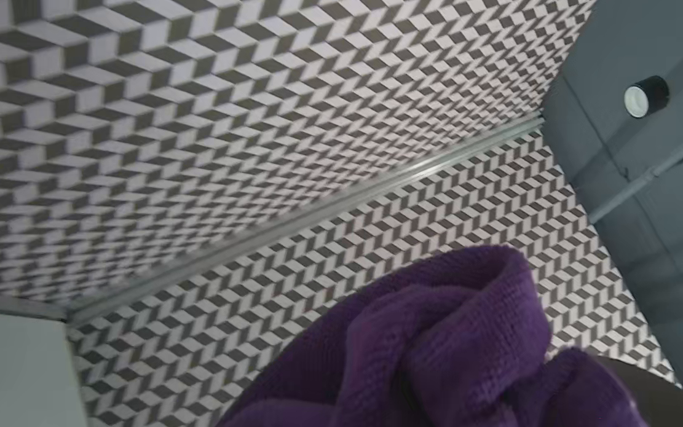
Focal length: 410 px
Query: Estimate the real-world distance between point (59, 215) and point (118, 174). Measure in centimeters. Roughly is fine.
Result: 9 cm
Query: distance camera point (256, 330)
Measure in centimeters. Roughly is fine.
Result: 84 cm
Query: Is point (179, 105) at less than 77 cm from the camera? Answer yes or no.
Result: Yes
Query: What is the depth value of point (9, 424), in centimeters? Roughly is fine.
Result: 68 cm
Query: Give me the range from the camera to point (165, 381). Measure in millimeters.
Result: 837 mm
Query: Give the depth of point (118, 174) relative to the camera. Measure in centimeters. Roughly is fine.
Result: 55 cm
